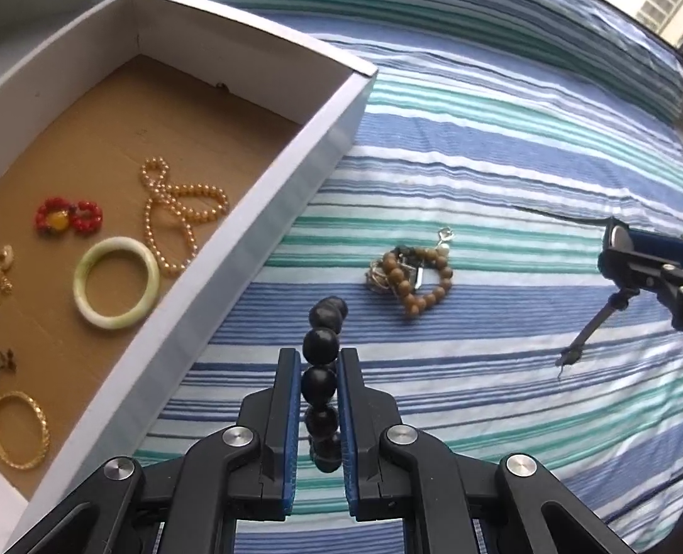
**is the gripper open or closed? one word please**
closed

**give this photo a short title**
sorting beads and bangles

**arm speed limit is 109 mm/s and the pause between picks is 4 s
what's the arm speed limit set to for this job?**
109 mm/s

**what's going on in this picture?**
a black gripper is holding a string of dark beads over a striped cloth, next to a white-sided box with bracelets and other jewelry in it.

**What distance separates the bedspread near (x=476, y=173) from the camera? A rough figure will do.**
16 inches

**Compute the norm of the vector from the bedspread near (x=476, y=173) to point (x=410, y=282). A rough figure will do.**
7 inches

**So how far away from us is point (x=30, y=293) in this picture? A rough figure will do.**
10 inches

